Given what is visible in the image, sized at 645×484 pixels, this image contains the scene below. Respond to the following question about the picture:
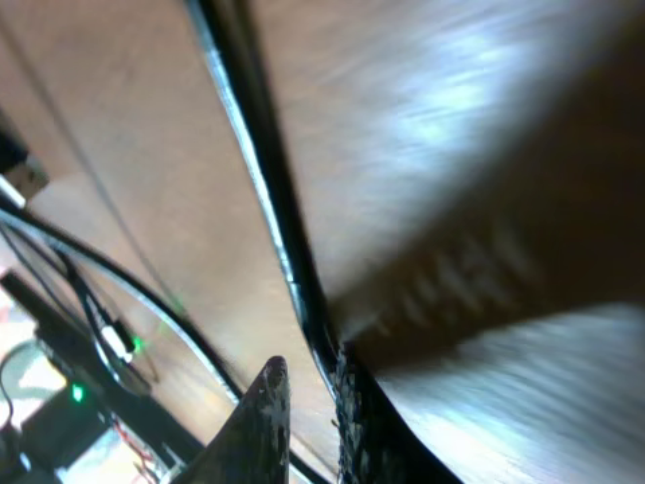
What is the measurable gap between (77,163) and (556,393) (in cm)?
13.1

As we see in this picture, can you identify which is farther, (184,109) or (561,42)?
(184,109)

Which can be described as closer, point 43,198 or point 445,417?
point 445,417

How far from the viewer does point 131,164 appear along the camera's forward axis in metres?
0.103

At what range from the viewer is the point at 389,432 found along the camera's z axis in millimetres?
65

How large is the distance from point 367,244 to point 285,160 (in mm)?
18

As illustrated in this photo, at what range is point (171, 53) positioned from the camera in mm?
67

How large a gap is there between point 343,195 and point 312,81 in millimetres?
17

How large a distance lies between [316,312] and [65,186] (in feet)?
0.367

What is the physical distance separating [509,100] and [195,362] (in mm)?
181

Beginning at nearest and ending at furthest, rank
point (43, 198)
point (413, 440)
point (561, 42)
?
1. point (561, 42)
2. point (413, 440)
3. point (43, 198)

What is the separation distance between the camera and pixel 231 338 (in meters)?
0.136

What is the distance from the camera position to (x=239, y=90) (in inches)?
2.50

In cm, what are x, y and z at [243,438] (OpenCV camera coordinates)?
(-1.1, 2.8, 6.2)

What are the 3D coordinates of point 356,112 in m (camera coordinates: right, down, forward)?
(0.004, -0.016, 0.053)

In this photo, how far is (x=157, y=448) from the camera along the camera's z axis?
0.366 m

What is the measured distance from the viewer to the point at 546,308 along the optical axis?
54 millimetres

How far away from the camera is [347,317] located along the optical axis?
3.33 inches

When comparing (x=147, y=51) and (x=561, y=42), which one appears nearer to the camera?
(x=561, y=42)

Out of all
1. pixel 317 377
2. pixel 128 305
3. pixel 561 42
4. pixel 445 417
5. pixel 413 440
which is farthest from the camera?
pixel 128 305

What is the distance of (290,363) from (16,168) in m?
0.123

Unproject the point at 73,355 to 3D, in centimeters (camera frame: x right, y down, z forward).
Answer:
(-24.6, 11.2, 42.1)

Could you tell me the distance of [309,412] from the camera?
0.440ft
